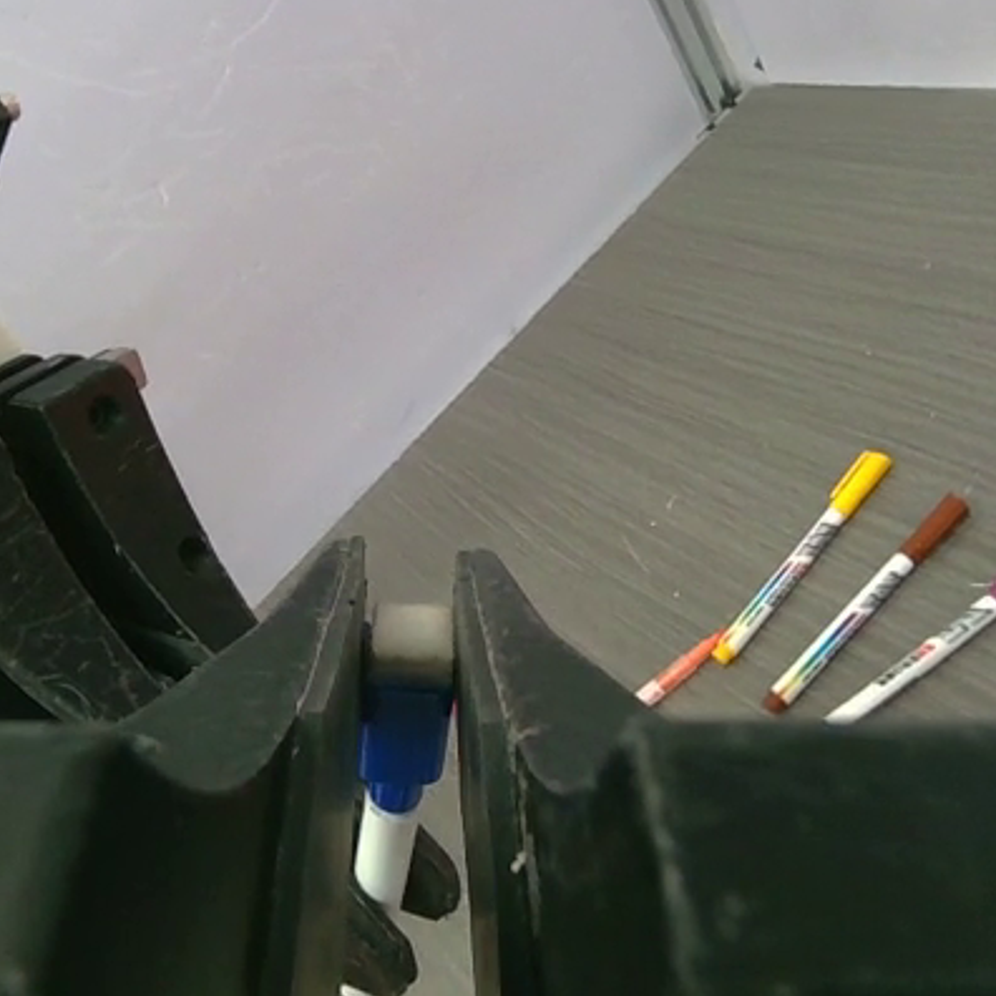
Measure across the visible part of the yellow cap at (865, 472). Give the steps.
Actual span ≈ 3.8 cm
Opposite edges: (837, 508), (881, 453)
Span in pixels = √((881 - 837)² + (508 - 453)²) = 70 px
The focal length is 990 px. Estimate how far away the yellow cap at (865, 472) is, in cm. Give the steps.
Depth = focal length · actual span / span in pixels = 990 · 3.8 / 70 = 53.7 cm
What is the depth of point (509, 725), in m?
0.081
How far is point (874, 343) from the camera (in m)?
0.584
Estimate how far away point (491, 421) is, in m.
0.743
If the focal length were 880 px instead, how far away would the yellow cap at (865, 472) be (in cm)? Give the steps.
Depth = focal length · actual span / span in pixels = 880 · 3.8 / 70 = 47.8 cm
